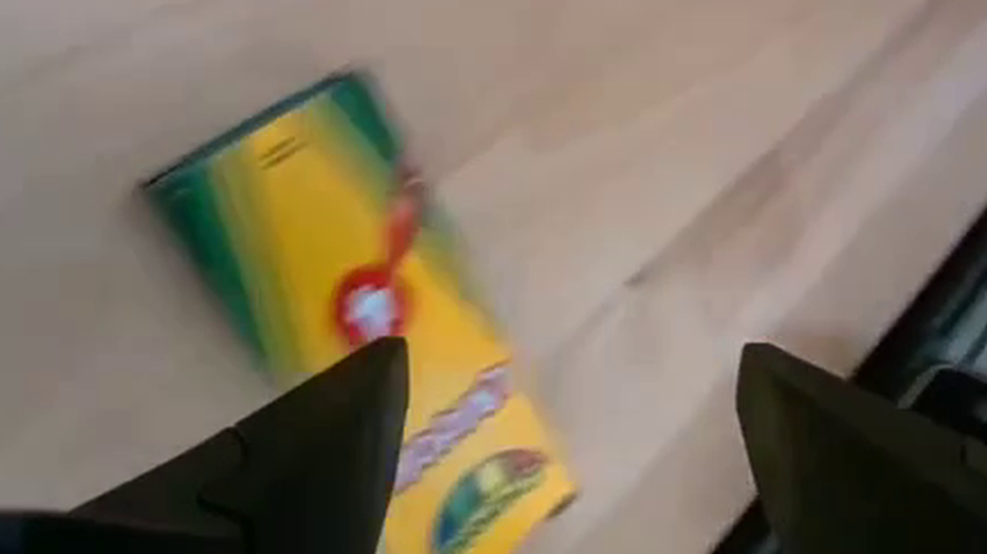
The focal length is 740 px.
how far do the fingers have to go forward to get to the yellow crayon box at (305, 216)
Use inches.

0.6 inches

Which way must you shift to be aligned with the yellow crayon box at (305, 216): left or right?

Left

